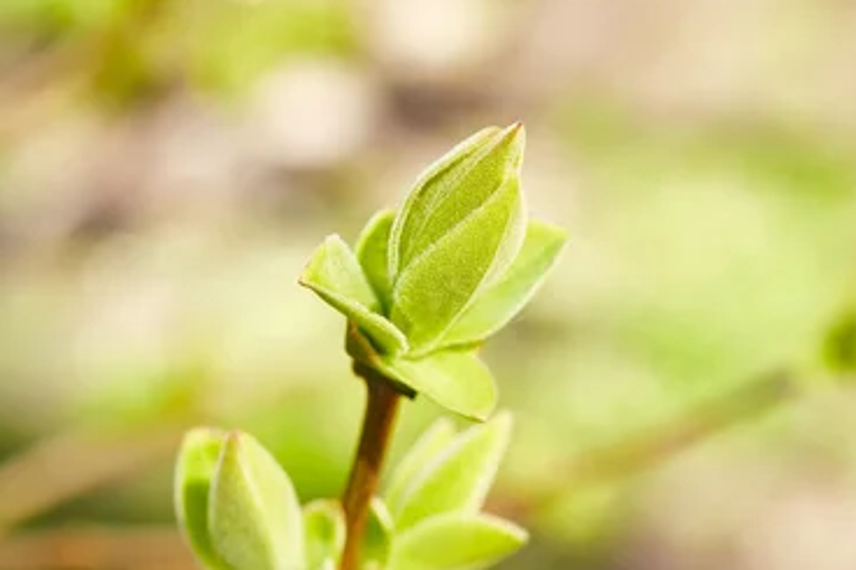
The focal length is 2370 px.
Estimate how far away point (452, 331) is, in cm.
22.0
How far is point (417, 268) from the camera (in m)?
0.213
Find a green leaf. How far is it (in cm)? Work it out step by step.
Position in the image: (459, 266)
Edges: (403, 331), (519, 182)
Apparent size = sqrt((519 - 403)**2 + (331 - 182)**2) = 189 px
Physical size ~ 1.7 cm
Distance = focal length * physical size / apparent size = 2370 * 1.7 / 189 = 21.3 cm
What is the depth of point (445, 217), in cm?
21.1
